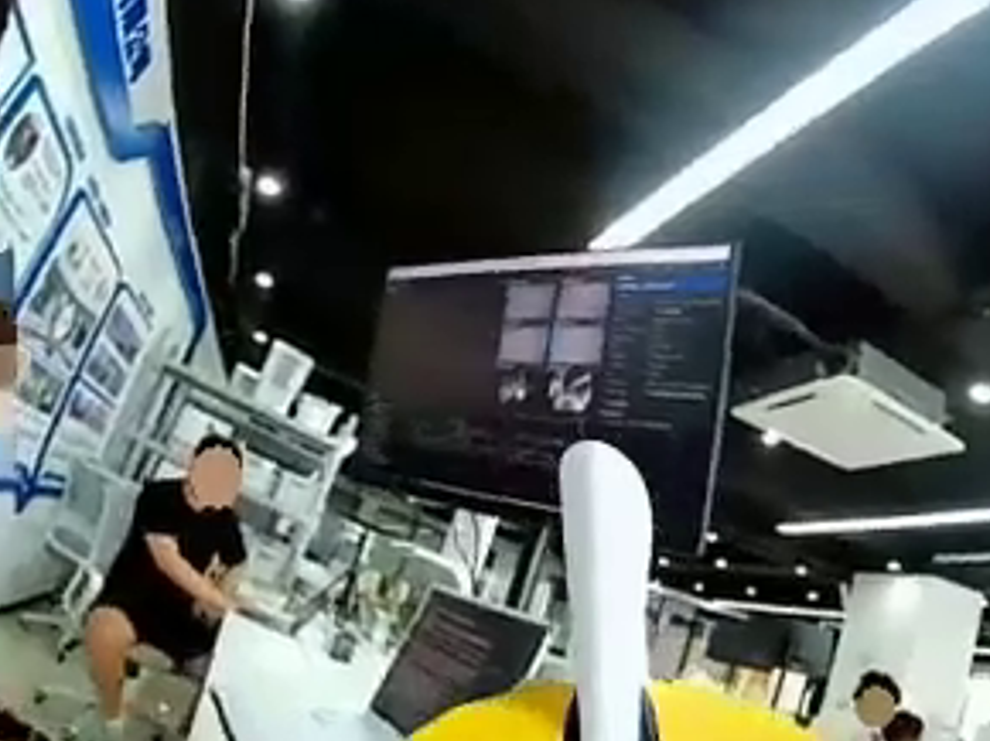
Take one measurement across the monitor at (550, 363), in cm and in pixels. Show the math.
Actual span ≈ 33.2 cm
Edges: (532, 507), (564, 256)
Span in the image = √((564 − 532)² + (507 − 256)²) = 253 px
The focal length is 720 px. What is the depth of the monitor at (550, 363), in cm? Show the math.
Depth = focal length × actual span ÷ span in the image = 720 × 33.2 ÷ 253 = 94.5 cm
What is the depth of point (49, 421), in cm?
270.6
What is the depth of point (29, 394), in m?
2.351
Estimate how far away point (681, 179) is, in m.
2.360
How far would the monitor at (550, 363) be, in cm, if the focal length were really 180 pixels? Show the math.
Depth = focal length × actual span ÷ span in the image = 180 × 33.2 ÷ 253 = 23.6 cm
